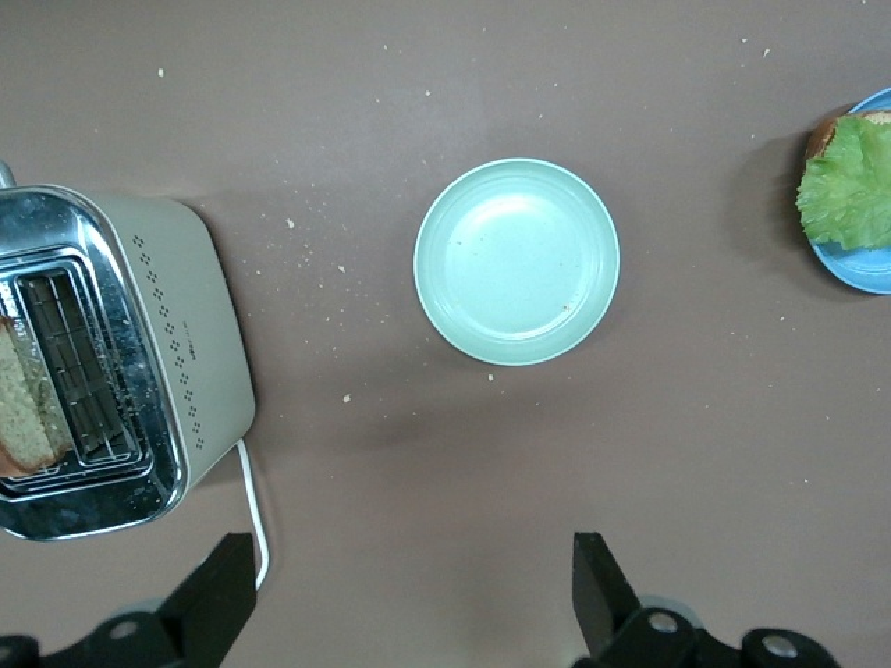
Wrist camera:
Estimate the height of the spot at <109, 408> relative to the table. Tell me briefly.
Measured up from the table, the spot at <109, 408> is at 169 millimeters.
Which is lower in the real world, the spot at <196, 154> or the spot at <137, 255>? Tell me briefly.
Of the spot at <196, 154> and the spot at <137, 255>, the spot at <196, 154> is lower.
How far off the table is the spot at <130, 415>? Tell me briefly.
Measured up from the table, the spot at <130, 415> is at 182 millimeters.
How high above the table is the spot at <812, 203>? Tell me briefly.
The spot at <812, 203> is 53 millimeters above the table.
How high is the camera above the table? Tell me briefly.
The camera is 544 millimeters above the table.
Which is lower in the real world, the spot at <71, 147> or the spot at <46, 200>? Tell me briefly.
Of the spot at <71, 147> and the spot at <46, 200>, the spot at <71, 147> is lower.
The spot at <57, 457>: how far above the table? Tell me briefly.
Measured up from the table, the spot at <57, 457> is at 184 millimeters.
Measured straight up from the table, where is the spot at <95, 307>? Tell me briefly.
Relative to the table, the height of the spot at <95, 307> is 183 millimeters.
